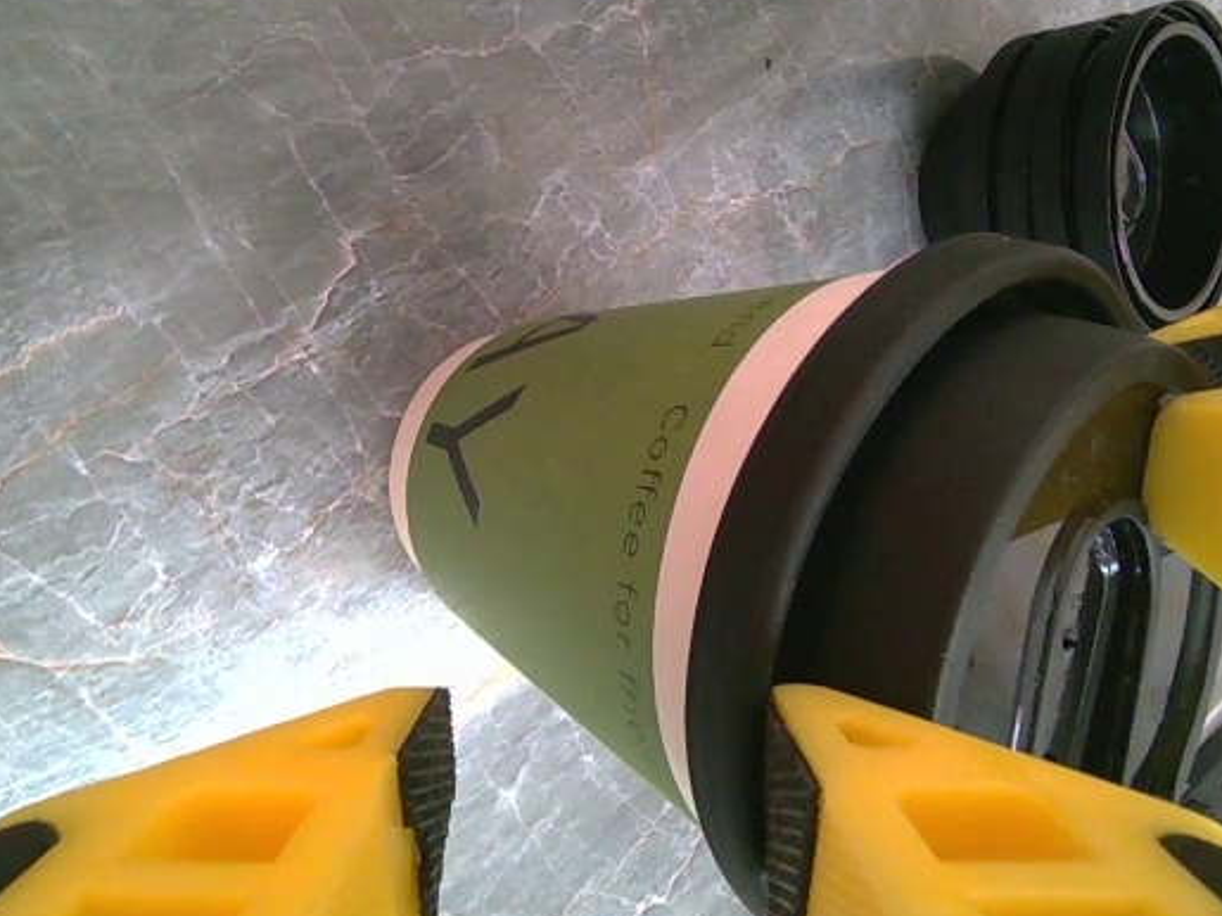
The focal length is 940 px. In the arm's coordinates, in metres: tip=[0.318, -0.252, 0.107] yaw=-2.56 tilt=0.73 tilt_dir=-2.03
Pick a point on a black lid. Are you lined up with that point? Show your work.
Black lid: at (883, 501)
Spot straight below the gripper: (276, 530)
Error right in the image ≈ 0.023 m
Error up in the image ≈ 0.023 m
Image right, in the arm's axes = (cos(yaw), sin(yaw)) = (cos(-2.56), sin(-2.56)) = (-0.836, -0.549)
Image up, in the arm's axes = (-sin(yaw), cos(yaw)) = (0.549, -0.836)
Move = error right × image right + error up × image up = 0.023 × (-0.836, -0.549) + 0.023 × (0.549, -0.836) = (-0.007, -0.032) m
New position = tip + move = (0.318, -0.252) + (-0.007, -0.032) = (0.311, -0.284) m
Length of the move = √((-0.007)² + (-0.032)²) = 0.033 m
Lined up (within 0.02 m)? 0.033 ≥ 0.02, so no
